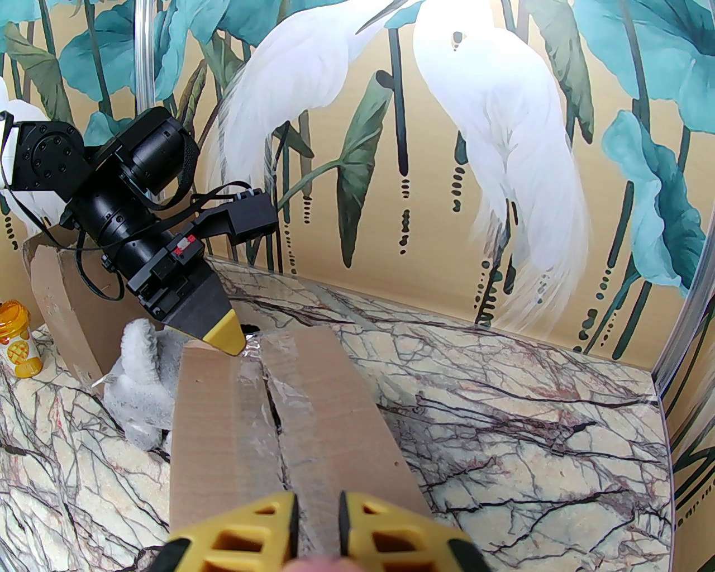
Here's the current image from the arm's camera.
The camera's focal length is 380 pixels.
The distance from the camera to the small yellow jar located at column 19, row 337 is 0.43 m.
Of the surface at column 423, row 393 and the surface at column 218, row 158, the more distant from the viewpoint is the surface at column 218, row 158.
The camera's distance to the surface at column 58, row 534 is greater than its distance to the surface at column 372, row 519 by 0.19 m.
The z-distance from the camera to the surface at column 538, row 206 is 0.49 m.
